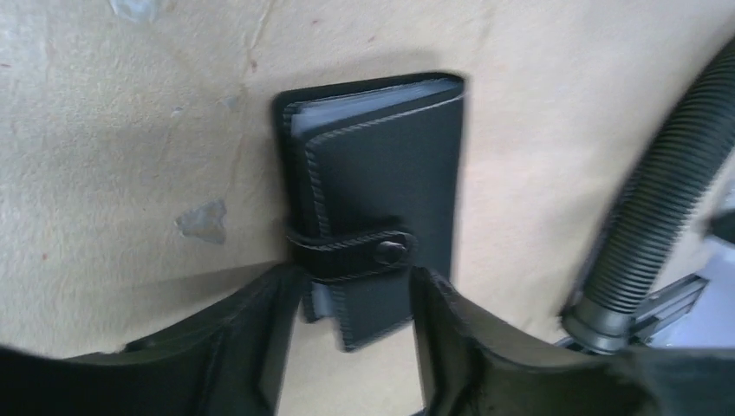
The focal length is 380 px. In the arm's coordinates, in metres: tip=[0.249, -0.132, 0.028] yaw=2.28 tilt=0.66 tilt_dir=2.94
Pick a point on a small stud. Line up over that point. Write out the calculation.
Small stud: pixel (390, 251)
Where the gripper would land: (353, 271)
Gap right in the picture ≈ 0.012 m
Gap up in the picture ≈ 0.009 m
Picture right, in the arm's axes = (cos(yaw), sin(yaw)) = (cos(2.28), sin(2.28)) = (-0.651, 0.759)
Picture up, in the arm's axes = (-sin(yaw), cos(yaw)) = (-0.759, -0.651)
Move = gap right × picture right + gap up × picture up = 0.012 × (-0.651, 0.759) + 0.009 × (-0.759, -0.651) = (-0.015, 0.003) m
New position = tip + move = (0.249, -0.132) + (-0.015, 0.003) = (0.234, -0.129) m
Length of the move = √((-0.015)² + 0.003²) = 0.015 m
Lined up to begin with (within 0.02 m)? 0.015 < 0.02, so yes
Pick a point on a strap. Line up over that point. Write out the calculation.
Strap: pixel (342, 257)
Where the gripper would land: (353, 271)
Gap right in the picture ≈ -0.008 m
Gap up in the picture ≈ 0.012 m
Picture right, in the arm's axes = (cos(yaw), sin(yaw)) = (cos(2.28), sin(2.28)) = (-0.651, 0.759)
Picture up, in the arm's axes = (-sin(yaw), cos(yaw)) = (-0.759, -0.651)
Move = gap right × picture right + gap up × picture up = -0.008 × (-0.651, 0.759) + 0.012 × (-0.759, -0.651) = (-0.004, -0.014) m
New position = tip + move = (0.249, -0.132) + (-0.004, -0.014) = (0.245, -0.146) m
Length of the move = √((-0.004)² + (-0.014)²) = 0.015 m
Lined up to begin with (within 0.02 m)? 0.015 < 0.02, so yes
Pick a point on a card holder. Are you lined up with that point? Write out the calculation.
Card holder: pixel (381, 173)
Where the gripper would land: (353, 271)
Gap right in the picture ≈ 0.009 m
Gap up in the picture ≈ 0.041 m
Picture right, in the arm's axes = (cos(yaw), sin(yaw)) = (cos(2.28), sin(2.28)) = (-0.651, 0.759)
Picture up, in the arm's axes = (-sin(yaw), cos(yaw)) = (-0.759, -0.651)
Move = gap right × picture right + gap up × picture up = 0.009 × (-0.651, 0.759) + 0.041 × (-0.759, -0.651) = (-0.037, -0.020) m
New position = tip + move = (0.249, -0.132) + (-0.037, -0.020) = (0.212, -0.152) m
Length of the move = √((-0.037)² + (-0.020)²) = 0.042 m
Lined up (within 0.02 m)? 0.042 ≥ 0.02, so no
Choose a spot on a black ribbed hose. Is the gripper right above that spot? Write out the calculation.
Black ribbed hose: pixel (659, 208)
Where the gripper would land: (353, 271)
Gap right in the picture ≈ 0.264 m
Gap up in the picture ≈ -0.034 m, after correcting for the viewing angle (in raw pixels, the point is above the landing spot)
Picture right, in the arm's axes = (cos(yaw), sin(yaw)) = (cos(2.28), sin(2.28)) = (-0.651, 0.759)
Picture up, in the arm's axes = (-sin(yaw), cos(yaw)) = (-0.759, -0.651)
Move = gap right × picture right + gap up × picture up = 0.264 × (-0.651, 0.759) + (-0.034) × (-0.759, -0.651) = (-0.146, 0.223) m
New position = tip + move = (0.249, -0.132) + (-0.146, 0.223) = (0.103, 0.091) m
Length of the move = √((-0.146)² + 0.223²) = 0.267 m
Lined up (within 0.02 m)? 0.267 ≥ 0.02, so no
